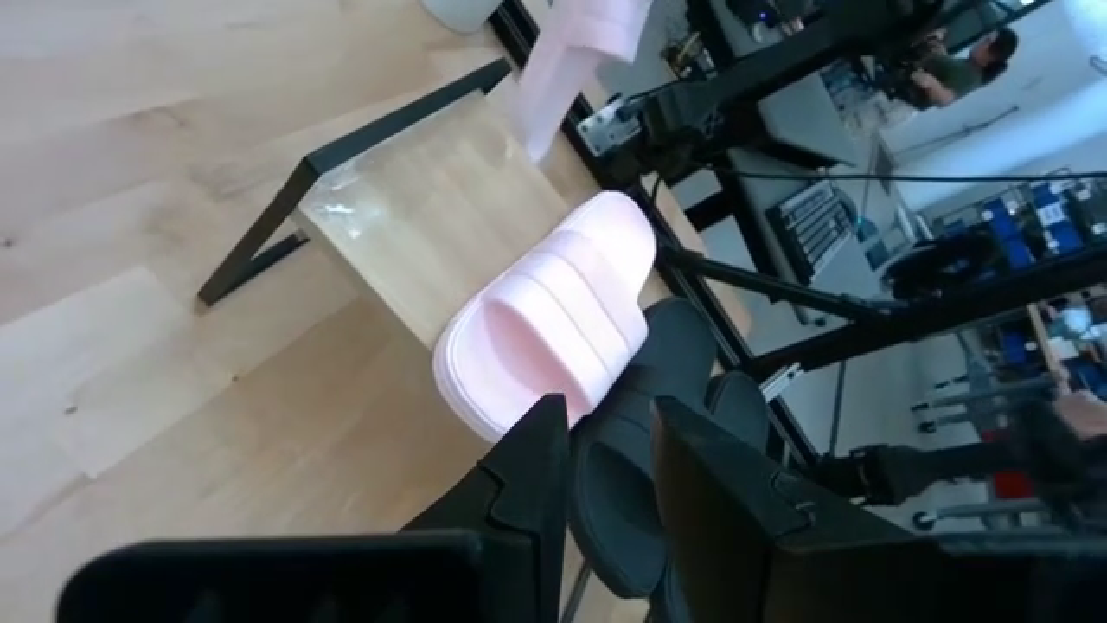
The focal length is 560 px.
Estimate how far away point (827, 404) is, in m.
3.12
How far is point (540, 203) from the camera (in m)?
0.43
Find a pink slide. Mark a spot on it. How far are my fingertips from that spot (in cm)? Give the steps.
Where the fingertips would meet: pixel (609, 414), depth ≈ 11.0 cm
Pink slide: pixel (543, 338), depth ≈ 31.1 cm
Ahead = object depth − fingertip depth = 31.1 − 11.0 = 20.1 cm
Right of the fingertips ≈ -1.8 cm
Down from the fingertips ≈ -0.7 cm
Straight-line distance = √(ahead² + right² + down²) = √(20.1² + (-1.8)² + (-0.7)²) = 20.2 cm
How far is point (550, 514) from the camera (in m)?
0.07
